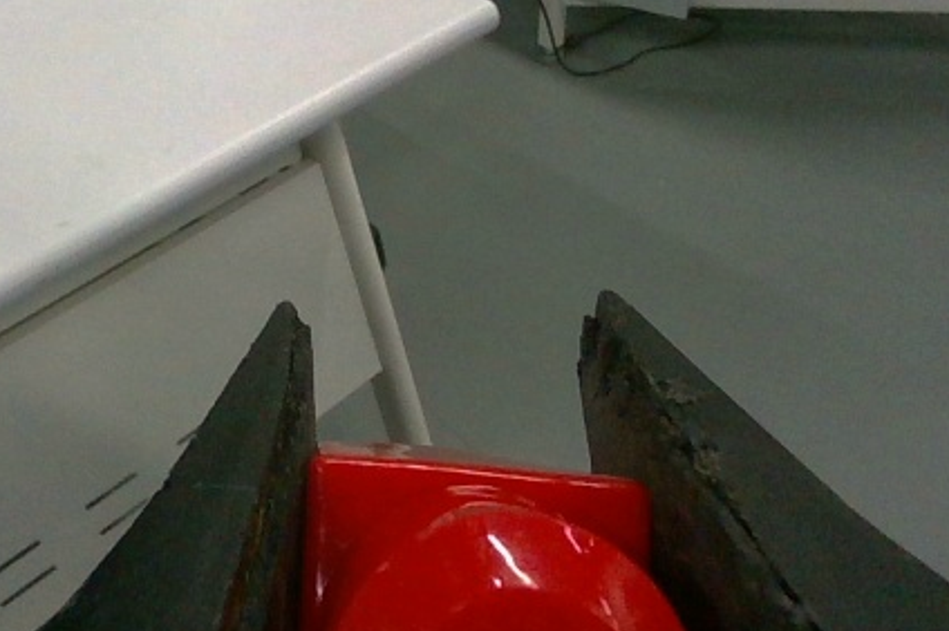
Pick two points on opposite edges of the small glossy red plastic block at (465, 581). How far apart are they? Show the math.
Real span ≈ 2.8 cm
Edge pixels: (303, 581), (654, 581)
Apparent span = 654 - 303 = 351 px
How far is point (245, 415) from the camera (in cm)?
8.0
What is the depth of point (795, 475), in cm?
7.1
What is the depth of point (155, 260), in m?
0.638
